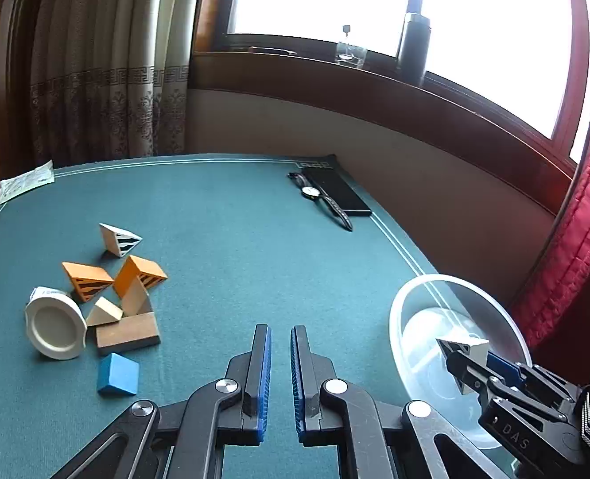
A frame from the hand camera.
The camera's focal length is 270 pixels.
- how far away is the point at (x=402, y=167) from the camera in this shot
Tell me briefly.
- It's roughly 58.8 cm from the lens.
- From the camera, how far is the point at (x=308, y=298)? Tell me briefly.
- Depth: 29.3 cm.
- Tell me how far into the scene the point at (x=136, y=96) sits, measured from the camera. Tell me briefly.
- Roughly 56.0 cm.
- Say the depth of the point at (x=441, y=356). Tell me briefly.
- It's 25.8 cm away.
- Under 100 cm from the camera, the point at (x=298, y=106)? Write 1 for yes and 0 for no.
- 1
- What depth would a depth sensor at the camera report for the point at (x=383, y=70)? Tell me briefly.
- Estimated at 54.0 cm.
